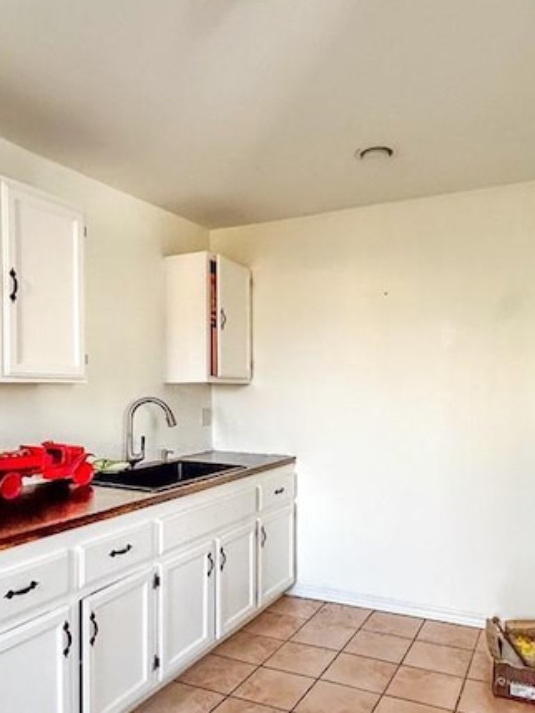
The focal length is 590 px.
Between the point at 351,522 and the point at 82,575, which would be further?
the point at 351,522

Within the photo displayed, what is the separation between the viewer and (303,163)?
9.34ft

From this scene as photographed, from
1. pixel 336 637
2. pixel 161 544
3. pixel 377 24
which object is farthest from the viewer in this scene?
pixel 336 637

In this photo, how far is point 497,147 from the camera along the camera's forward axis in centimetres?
268

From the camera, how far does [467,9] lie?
1746 millimetres

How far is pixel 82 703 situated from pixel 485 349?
2481mm

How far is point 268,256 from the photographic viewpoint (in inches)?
147

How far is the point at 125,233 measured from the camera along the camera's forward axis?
320 cm

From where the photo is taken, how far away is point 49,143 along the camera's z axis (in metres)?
2.59

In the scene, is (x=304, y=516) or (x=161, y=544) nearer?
(x=161, y=544)

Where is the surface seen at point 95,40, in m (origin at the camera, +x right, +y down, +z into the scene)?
(-0.52, -0.94, 1.85)

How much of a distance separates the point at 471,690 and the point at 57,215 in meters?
2.64

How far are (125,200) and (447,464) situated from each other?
2.25 metres

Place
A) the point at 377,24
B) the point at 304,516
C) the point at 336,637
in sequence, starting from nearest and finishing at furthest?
1. the point at 377,24
2. the point at 336,637
3. the point at 304,516

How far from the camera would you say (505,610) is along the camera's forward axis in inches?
117

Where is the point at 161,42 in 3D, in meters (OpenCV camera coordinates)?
(-0.32, -0.94, 1.87)

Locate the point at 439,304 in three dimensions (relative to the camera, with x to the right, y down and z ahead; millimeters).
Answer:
(931, -259, 3242)

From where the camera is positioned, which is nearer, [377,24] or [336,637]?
[377,24]

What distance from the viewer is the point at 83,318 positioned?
251 centimetres

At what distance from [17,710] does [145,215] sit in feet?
8.26

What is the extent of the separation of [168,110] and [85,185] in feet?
2.75

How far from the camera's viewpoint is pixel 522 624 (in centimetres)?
274

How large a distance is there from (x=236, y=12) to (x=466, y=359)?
208 cm
